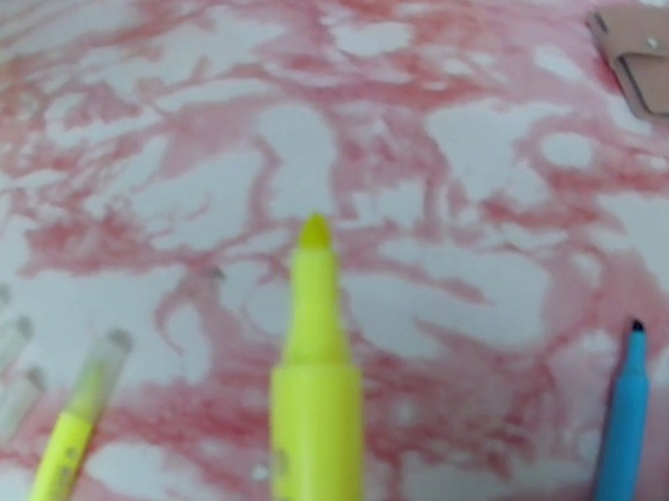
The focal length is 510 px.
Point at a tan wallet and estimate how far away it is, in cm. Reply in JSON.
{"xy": [665, 77], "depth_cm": 22.5}
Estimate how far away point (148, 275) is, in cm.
22.3
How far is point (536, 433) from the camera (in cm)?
17.3
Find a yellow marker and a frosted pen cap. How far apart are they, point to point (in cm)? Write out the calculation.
Yellow marker: pixel (316, 385), depth ≈ 8.3 cm
Frosted pen cap: pixel (100, 374), depth ≈ 20.1 cm
Gap in the image plane ≈ 9.9 cm
Depth gap = 20.1 - 8.3 = 11.8 cm
Straight-line distance = √(gap in the image plane² + depth gap²) = √(9.9² + 11.8²) = 15.4 cm
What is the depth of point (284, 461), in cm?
8.3
